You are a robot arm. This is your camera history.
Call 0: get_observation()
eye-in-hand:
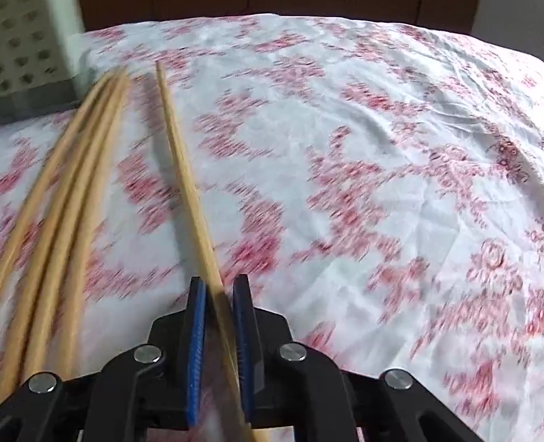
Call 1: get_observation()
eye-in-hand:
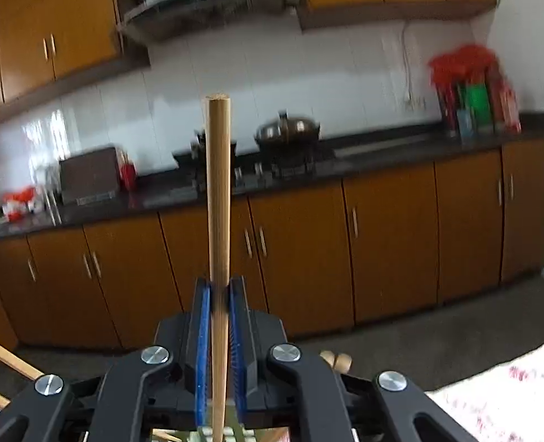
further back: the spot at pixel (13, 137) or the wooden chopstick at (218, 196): spot at pixel (13, 137)
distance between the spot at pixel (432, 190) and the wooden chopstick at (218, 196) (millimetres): 1416
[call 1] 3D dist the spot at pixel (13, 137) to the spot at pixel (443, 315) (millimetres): 2836
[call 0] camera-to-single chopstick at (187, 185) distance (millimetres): 161
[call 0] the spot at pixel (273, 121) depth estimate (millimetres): 202
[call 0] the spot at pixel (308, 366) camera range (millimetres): 77
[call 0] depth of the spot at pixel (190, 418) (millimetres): 66
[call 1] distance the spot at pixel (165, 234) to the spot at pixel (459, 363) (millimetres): 1331
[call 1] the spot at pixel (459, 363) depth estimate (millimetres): 1129
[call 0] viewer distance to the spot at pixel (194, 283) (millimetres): 114
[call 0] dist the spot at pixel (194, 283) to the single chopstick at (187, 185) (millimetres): 62
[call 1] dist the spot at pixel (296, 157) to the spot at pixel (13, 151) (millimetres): 1935
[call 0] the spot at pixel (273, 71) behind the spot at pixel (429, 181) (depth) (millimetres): 59
